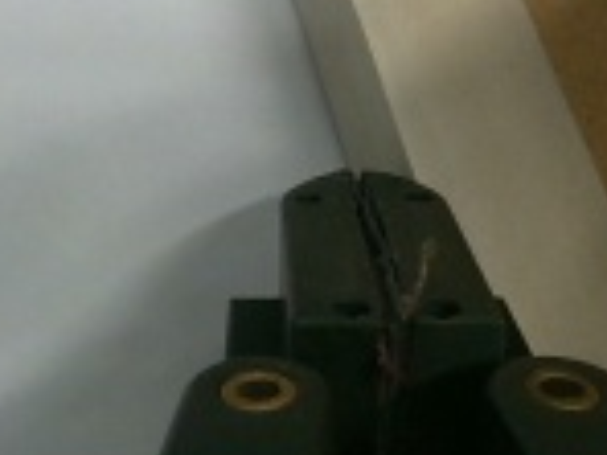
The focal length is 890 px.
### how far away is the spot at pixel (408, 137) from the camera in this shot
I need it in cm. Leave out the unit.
11.3

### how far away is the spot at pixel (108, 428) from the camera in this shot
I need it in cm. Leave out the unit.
10.7

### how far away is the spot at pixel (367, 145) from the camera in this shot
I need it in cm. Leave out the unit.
11.9

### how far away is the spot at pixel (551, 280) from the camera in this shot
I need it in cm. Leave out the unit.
11.4

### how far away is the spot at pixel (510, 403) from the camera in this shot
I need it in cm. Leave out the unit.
7.3

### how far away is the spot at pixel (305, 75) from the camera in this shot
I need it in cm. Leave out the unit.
11.8

